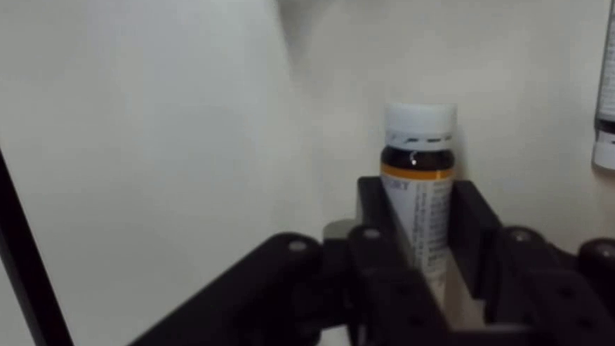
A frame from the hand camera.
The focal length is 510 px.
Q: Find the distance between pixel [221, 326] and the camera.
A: Approximately 9.4 centimetres.
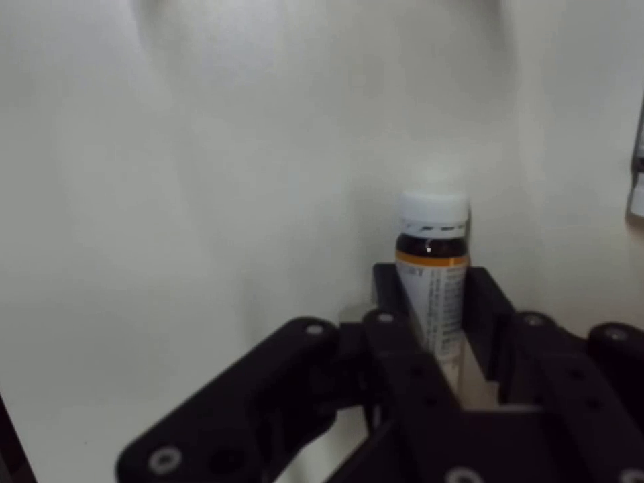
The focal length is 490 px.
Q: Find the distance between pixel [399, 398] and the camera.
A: Approximately 8.8 centimetres.
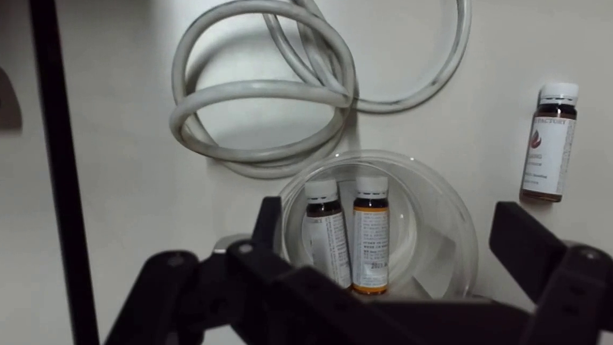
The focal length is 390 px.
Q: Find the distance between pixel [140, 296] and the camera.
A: Approximately 9.5 centimetres.
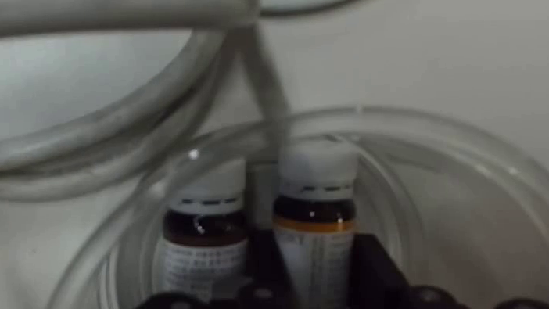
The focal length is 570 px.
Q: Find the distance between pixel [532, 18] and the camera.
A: Approximately 18.5 centimetres.
